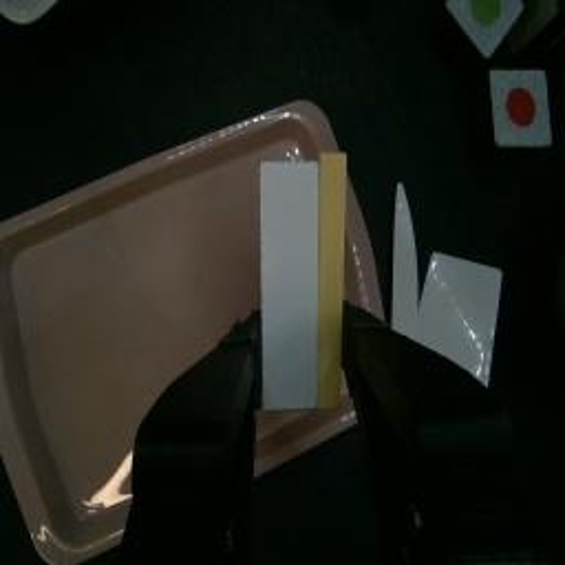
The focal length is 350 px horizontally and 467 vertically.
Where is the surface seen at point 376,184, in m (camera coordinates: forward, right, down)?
(0.212, 0.058, -0.046)

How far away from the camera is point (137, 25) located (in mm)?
207

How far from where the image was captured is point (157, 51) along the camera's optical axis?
208 mm

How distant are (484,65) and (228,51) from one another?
0.163 meters

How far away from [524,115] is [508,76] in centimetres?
2.0

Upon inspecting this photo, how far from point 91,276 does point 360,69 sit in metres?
0.187

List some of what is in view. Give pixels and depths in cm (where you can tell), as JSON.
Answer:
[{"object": "egg sushi", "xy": [305, 243]}, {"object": "pink tray", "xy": [131, 288], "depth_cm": 19.6}]

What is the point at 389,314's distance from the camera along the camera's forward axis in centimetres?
20.6

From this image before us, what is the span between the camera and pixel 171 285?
0.647ft

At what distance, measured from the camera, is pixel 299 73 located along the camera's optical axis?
0.215 metres

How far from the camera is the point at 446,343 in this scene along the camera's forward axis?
204 mm

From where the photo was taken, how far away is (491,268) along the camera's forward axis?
0.209m

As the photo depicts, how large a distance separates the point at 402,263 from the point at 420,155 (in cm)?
5.4

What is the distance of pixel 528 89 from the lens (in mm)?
206

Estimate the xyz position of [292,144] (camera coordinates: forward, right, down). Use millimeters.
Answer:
(211, 6, -63)
